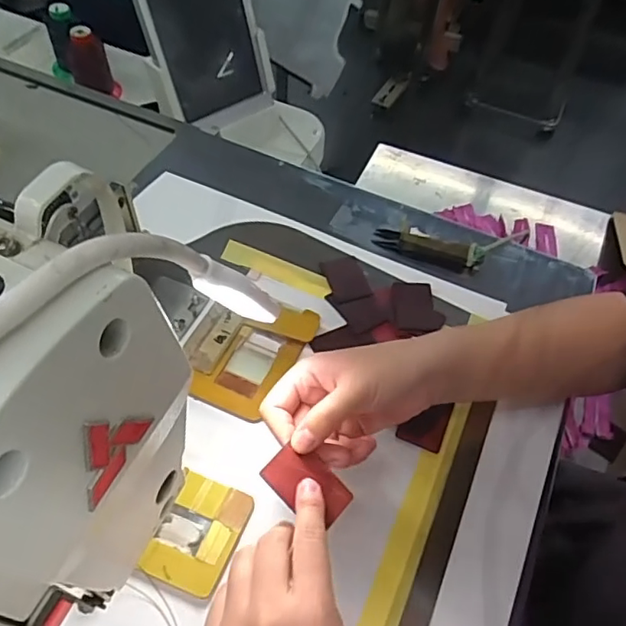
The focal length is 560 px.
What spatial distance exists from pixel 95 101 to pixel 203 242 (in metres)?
0.28

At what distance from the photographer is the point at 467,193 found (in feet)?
3.34

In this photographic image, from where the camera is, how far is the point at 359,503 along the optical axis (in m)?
0.39

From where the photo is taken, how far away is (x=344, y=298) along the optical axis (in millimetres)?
500

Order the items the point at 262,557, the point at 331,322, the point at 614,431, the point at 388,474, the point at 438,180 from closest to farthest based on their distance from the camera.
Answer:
the point at 262,557 < the point at 388,474 < the point at 331,322 < the point at 614,431 < the point at 438,180

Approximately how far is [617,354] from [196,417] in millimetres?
320

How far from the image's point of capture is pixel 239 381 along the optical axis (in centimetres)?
44.6

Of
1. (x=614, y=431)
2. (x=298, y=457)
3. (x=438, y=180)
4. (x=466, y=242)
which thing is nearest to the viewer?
(x=298, y=457)

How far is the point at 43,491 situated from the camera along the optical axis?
174 mm

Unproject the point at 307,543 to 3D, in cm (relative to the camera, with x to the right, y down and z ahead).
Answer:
(-0.3, 11.6, 28.0)

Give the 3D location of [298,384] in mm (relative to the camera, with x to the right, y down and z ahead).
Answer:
(-9, 46, 358)

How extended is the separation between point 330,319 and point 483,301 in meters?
0.14

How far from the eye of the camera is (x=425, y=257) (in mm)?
539

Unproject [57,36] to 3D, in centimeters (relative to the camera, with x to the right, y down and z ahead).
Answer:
(-38.5, -41.7, 87.5)

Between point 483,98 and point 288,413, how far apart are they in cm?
195.3

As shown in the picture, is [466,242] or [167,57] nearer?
[466,242]

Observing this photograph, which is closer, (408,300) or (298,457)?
(298,457)

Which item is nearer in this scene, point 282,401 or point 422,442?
point 282,401

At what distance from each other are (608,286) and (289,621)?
0.80 metres

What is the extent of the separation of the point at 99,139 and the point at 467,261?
0.42 m

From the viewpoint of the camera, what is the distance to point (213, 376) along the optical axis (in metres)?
0.44

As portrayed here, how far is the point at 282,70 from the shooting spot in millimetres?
1357

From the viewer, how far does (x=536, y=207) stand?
1.01 m
